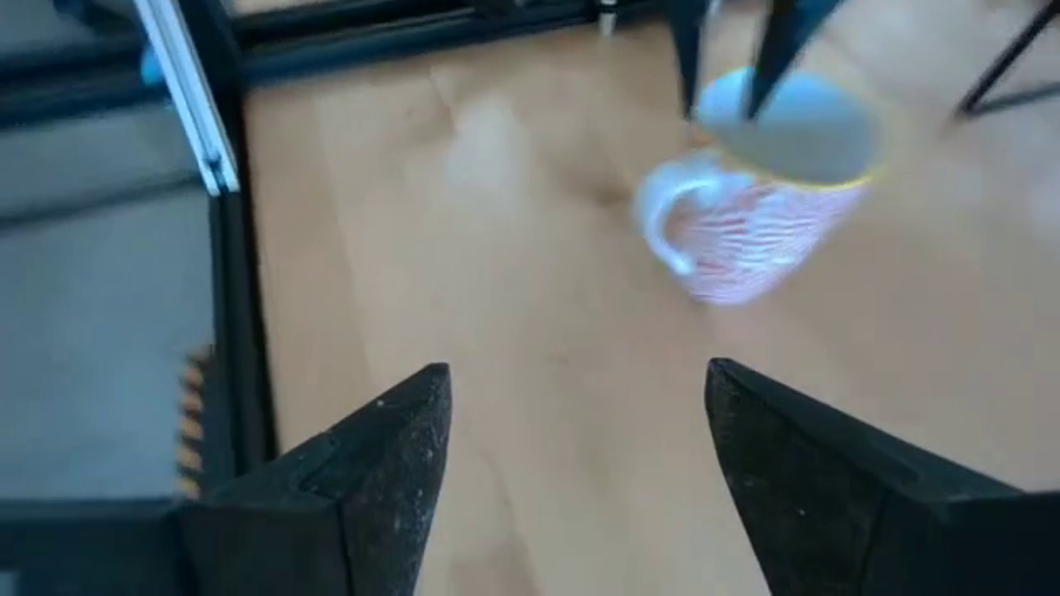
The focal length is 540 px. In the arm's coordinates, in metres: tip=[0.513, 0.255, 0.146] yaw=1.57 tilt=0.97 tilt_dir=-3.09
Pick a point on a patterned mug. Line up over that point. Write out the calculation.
Patterned mug: pixel (741, 204)
Going straight down, the gripper lands at: (580, 544)
Offset right in the picture ≈ 0.075 m
Offset up in the picture ≈ 0.120 m
Picture right, in the arm's axes = (cos(yaw), sin(yaw)) = (cos(1.57), sin(1.57)) = (0.001, 1.000)
Picture up, in the arm's axes = (-sin(yaw), cos(yaw)) = (-1.000, 0.001)
Move = offset right × picture right + offset up × picture up = 0.075 × (0.001, 1.000) + 0.120 × (-1.000, 0.001) = (-0.120, 0.075) m
New position = tip + move = (0.513, 0.255) + (-0.120, 0.075) = (0.393, 0.330) m
Length of the move = √((-0.120)² + 0.075²) = 0.142 m
Lined up before moving (within 0.02 m)? 0.142 ≥ 0.02, so no
